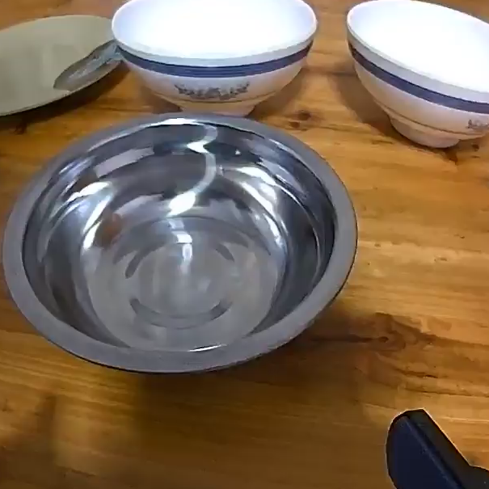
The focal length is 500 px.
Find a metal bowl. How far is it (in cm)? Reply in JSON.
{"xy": [170, 245], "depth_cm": 21.5}
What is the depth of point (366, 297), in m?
0.19
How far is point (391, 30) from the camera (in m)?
0.25
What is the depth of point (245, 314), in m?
0.19
